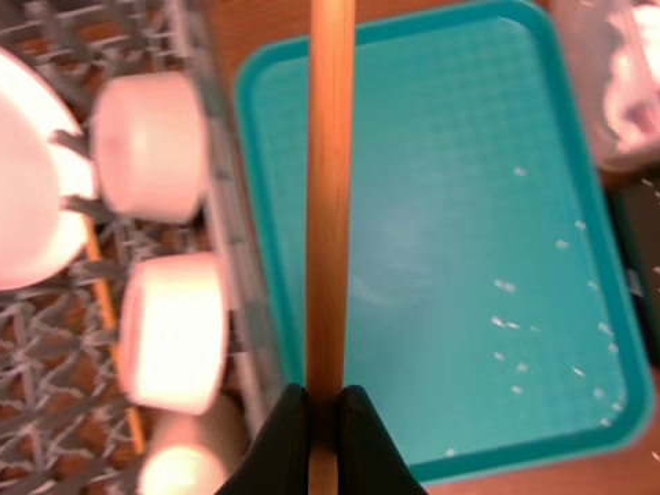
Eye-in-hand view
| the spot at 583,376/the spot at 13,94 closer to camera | The spot at 13,94. |
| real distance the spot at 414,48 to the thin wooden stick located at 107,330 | 14.6 inches. |
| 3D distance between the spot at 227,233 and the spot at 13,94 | 8.0 inches. |
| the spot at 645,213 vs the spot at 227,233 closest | The spot at 227,233. |
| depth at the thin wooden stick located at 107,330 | 14.1 inches. |
